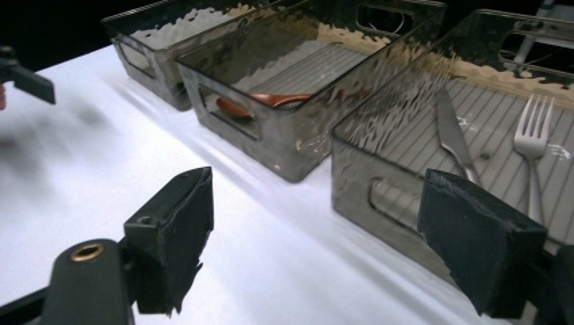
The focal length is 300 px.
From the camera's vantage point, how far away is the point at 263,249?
21.4cm

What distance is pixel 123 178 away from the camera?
0.924 ft

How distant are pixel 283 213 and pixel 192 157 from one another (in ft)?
0.382

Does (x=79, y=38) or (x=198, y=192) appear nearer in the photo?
(x=198, y=192)

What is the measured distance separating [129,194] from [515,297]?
27.9 cm

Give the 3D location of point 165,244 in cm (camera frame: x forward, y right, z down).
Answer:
(6.3, -2.6, 1.8)

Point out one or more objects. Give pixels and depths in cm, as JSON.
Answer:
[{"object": "fork", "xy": [535, 145], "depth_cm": 26.1}]

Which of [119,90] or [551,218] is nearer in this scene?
[551,218]

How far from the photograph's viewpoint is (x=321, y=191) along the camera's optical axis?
0.246 meters

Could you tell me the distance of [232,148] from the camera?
0.969 feet

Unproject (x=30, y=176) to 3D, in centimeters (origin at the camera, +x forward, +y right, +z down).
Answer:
(29.8, -26.1, 1.5)

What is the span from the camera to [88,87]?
42.3cm

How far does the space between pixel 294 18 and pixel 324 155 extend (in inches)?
8.16

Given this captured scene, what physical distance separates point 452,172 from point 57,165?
1.263 ft

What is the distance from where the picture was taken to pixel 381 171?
169 mm

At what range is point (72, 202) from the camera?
0.266 m

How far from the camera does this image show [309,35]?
0.407 m

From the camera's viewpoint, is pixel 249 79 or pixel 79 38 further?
pixel 79 38
